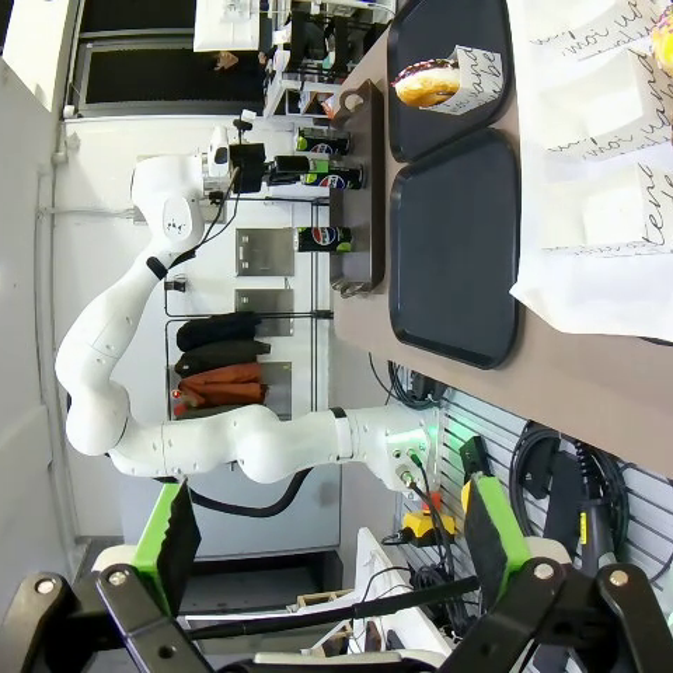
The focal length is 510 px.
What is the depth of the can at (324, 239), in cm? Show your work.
Real size ≈ 11.3 cm
Edge pixels: (296, 239), (352, 239)
Size in the image = 352 - 296 = 56 px
Distance = focal length * real size / size in the image = 510 * 11.3 / 56 = 102.9 cm
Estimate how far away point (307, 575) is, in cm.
417.3
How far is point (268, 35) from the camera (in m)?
2.21
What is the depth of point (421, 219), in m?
0.70
